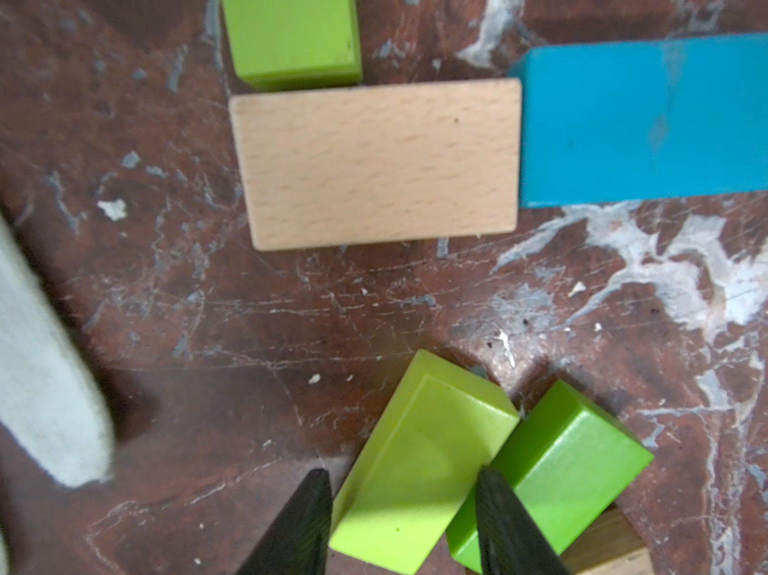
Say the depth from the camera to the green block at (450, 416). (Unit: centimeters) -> It's roughly 8.8 cm from the lens.
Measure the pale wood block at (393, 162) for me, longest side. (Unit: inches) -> My estimate is 2.3 in.
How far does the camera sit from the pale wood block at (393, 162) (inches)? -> Depth: 2.8 in.
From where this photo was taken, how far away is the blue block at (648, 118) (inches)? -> It's about 2.8 in away.
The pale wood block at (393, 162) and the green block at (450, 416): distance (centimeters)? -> Somewhere around 6.0 cm.
